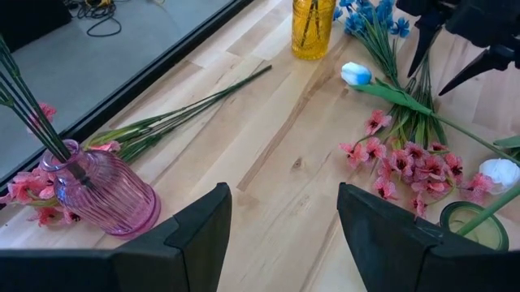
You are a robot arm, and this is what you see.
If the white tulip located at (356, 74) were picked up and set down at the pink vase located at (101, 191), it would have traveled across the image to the left.
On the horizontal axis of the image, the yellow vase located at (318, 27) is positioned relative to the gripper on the right.
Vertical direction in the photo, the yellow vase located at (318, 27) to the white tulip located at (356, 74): down.
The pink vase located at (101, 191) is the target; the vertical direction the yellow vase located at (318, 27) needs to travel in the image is down.
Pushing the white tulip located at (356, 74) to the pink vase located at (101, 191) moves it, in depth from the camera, closer
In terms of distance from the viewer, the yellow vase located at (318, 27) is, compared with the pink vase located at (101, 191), farther.
